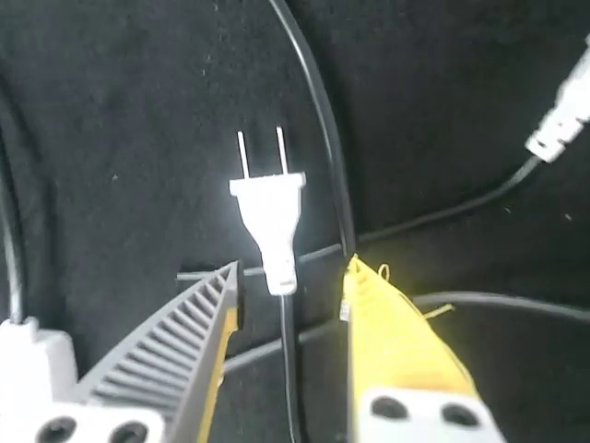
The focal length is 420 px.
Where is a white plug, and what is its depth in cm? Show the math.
Location: (269, 198)
Endpoints: (240, 211), (300, 211)
Span in pixels = 300 − 240 = 60 px
Real span ≈ 1.9 cm
Depth = focal length × real span / span in pixels = 420 × 1.9 / 60 = 13.3 cm
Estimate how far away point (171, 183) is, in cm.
14.2
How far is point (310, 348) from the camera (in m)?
0.147
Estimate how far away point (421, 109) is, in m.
0.131
